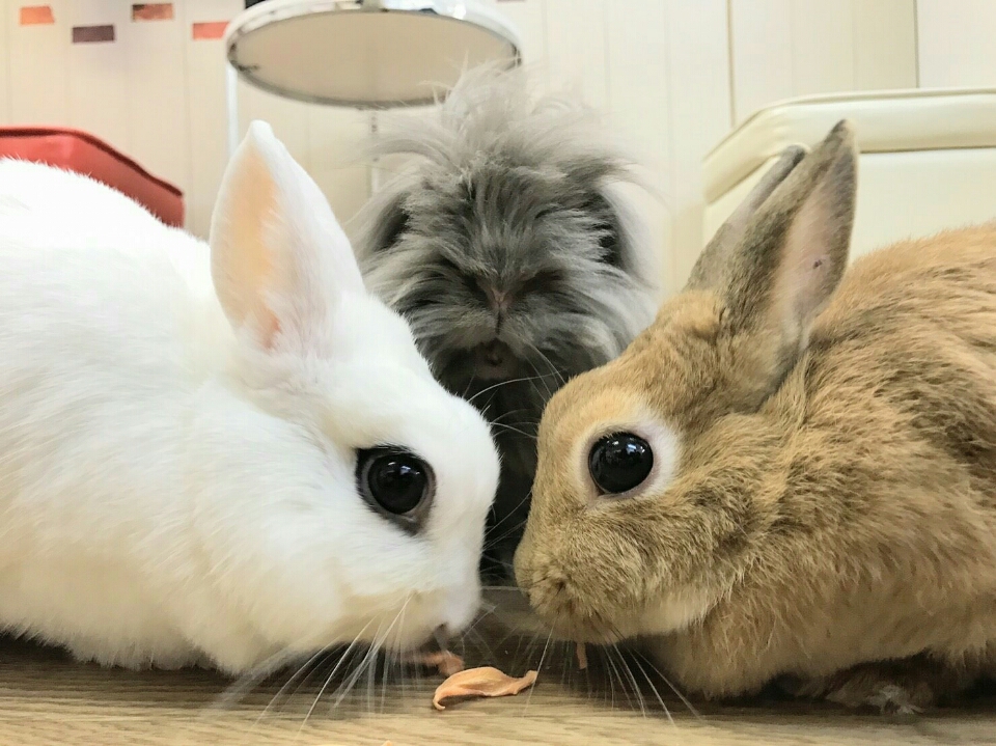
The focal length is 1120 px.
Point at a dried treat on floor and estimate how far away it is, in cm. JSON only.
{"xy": [480, 685], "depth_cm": 31.1}
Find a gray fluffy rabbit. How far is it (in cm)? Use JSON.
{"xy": [508, 263], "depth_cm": 39.2}
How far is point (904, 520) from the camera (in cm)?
26.8
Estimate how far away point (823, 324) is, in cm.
30.2
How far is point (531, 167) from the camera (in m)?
0.405
